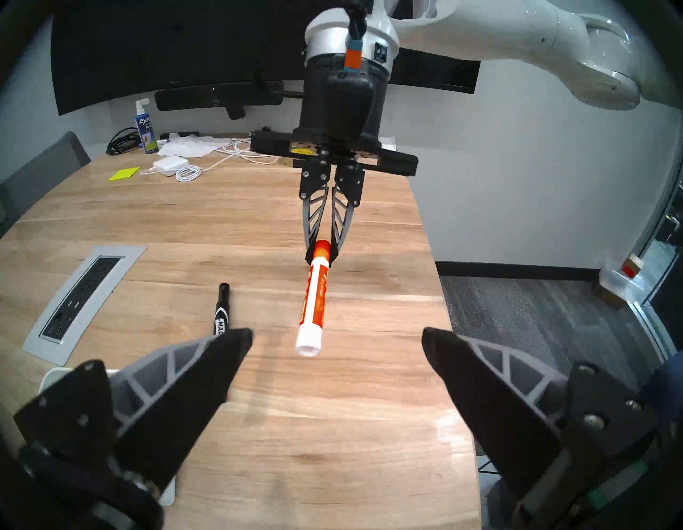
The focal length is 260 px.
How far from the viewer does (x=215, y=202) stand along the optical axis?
56.0cm

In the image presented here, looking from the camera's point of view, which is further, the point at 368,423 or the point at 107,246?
the point at 107,246

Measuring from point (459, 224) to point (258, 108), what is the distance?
1061 mm

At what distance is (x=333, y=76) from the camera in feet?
0.469

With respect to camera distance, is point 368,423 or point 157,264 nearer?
point 368,423

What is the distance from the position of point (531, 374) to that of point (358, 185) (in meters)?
0.190

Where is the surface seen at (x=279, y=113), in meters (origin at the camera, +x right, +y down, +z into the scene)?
(-0.237, -0.579, 0.960)

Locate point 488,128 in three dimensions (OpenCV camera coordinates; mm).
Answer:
(603, -547, 973)

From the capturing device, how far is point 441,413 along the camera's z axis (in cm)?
25.2

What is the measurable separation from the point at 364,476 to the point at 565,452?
0.230 m

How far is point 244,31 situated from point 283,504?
1070 millimetres

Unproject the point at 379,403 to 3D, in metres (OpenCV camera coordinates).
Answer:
(0.041, 0.146, 0.260)

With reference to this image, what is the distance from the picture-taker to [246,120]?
97.6 centimetres

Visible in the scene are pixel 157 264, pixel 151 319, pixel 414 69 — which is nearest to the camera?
pixel 151 319

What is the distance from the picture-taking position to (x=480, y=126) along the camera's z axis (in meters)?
0.970

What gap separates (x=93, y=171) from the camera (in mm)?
729

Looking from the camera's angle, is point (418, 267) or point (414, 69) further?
point (414, 69)

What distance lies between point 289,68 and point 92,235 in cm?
72.8

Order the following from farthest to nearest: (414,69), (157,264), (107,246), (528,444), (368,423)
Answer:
(414,69) > (107,246) > (157,264) > (368,423) > (528,444)

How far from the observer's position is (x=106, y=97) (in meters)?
0.759

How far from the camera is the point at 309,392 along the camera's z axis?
0.872ft

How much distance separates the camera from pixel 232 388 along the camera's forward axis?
0.861ft

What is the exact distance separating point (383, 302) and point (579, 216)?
1538mm
